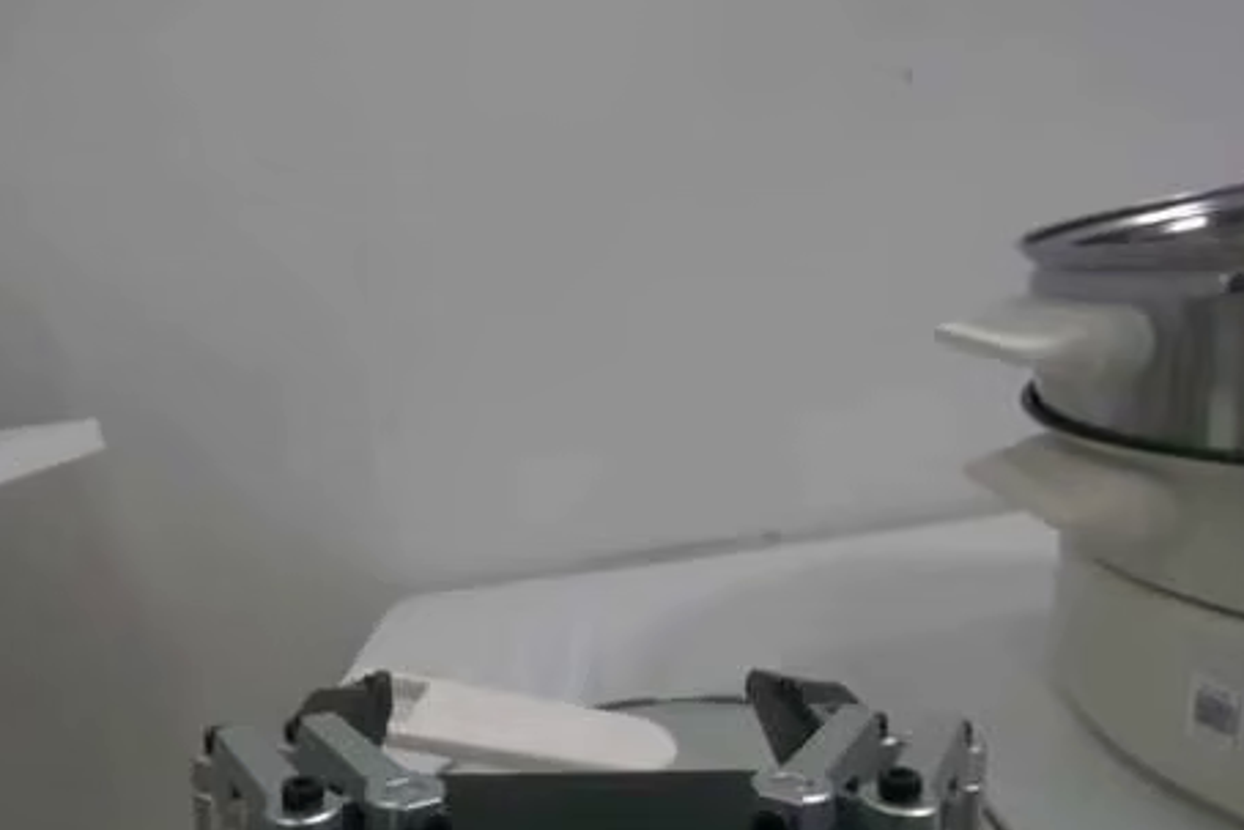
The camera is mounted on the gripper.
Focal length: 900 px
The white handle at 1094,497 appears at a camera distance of 32 centimetres.
